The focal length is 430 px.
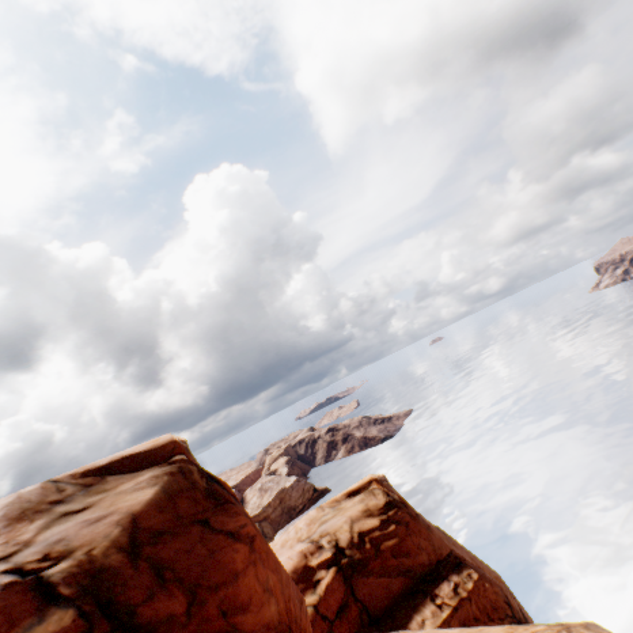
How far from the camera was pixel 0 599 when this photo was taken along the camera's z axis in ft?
20.4

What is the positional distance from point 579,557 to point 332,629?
112ft

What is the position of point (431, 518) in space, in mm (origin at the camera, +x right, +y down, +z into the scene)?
(17342, 30697, 61833)

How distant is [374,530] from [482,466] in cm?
5494

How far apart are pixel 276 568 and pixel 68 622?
4.77m

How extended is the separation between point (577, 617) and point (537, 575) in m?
6.97

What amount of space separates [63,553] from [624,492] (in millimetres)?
56189

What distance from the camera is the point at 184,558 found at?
27.1 feet

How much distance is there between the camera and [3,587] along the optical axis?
6700mm

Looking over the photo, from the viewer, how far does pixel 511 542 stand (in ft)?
153

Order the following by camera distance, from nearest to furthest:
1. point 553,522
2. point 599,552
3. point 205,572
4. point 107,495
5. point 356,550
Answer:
point 205,572 → point 107,495 → point 356,550 → point 599,552 → point 553,522

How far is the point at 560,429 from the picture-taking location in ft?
227

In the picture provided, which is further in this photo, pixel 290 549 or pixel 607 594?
pixel 607 594

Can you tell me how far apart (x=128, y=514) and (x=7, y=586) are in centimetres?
233

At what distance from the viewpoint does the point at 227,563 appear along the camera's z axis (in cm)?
853

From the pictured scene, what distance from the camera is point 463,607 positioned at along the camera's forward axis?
1909 cm

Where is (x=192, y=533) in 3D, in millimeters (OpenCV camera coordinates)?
(-2598, 4658, 8999)

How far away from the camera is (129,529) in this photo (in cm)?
845

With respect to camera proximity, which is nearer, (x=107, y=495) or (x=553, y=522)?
(x=107, y=495)

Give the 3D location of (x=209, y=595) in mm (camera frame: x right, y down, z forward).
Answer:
(-1945, 5211, 7735)

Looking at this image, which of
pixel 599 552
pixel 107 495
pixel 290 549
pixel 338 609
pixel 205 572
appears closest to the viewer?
pixel 205 572

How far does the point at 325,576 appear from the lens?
66.0 ft
